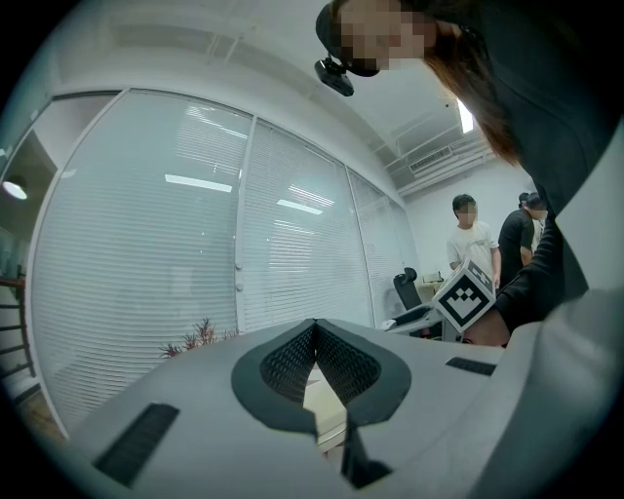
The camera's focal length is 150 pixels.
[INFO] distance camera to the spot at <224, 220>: 26.6 in.
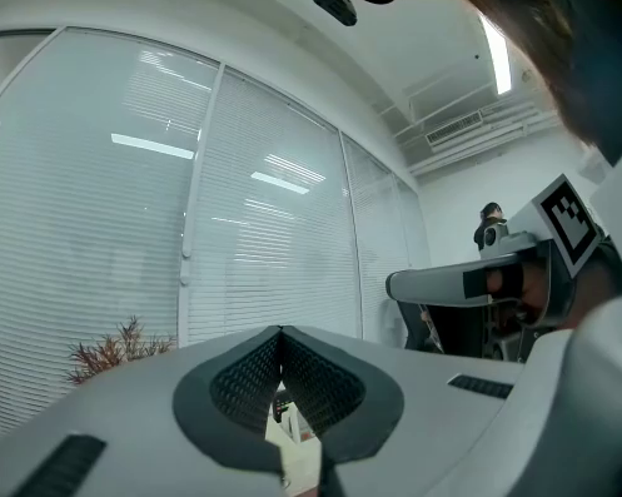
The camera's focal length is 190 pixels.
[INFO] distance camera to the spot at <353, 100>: 83.2 in.
